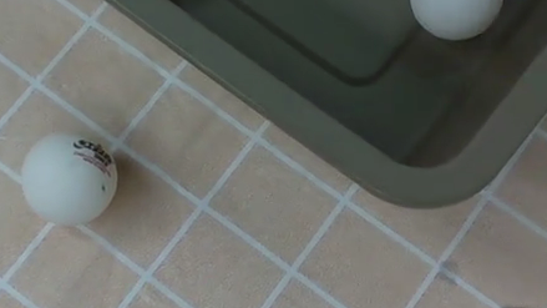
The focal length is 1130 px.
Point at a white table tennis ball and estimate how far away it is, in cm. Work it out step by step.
Location: (69, 166)
Endpoints: (23, 180), (116, 180)
Size in pixels = 116 - 23 = 93 px
Actual size ~ 3.9 cm
Distance from the camera = focal length * actual size / size in pixels = 1130 * 3.9 / 93 = 47.4 cm
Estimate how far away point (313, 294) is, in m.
0.479
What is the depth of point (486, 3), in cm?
49.8
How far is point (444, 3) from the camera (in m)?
0.498
